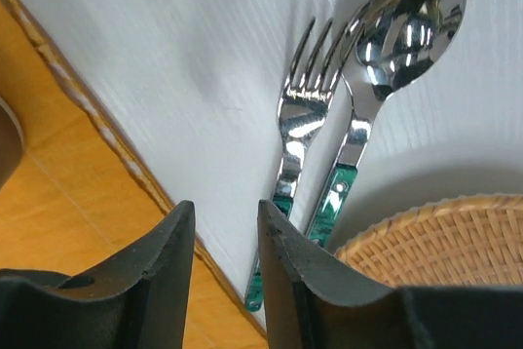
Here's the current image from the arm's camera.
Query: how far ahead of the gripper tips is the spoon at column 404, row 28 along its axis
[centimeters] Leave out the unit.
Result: 4.5
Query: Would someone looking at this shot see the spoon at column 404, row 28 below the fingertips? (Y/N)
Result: N.
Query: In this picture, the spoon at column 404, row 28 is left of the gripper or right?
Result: right
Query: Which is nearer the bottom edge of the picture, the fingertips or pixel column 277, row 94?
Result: The fingertips.
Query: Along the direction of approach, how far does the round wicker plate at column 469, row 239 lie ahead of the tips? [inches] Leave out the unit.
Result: 0.9
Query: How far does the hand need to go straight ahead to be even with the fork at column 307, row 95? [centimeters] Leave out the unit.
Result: 5.6
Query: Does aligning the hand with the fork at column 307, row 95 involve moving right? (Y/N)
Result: Y.
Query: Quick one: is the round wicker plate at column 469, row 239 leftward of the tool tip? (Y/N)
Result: N.
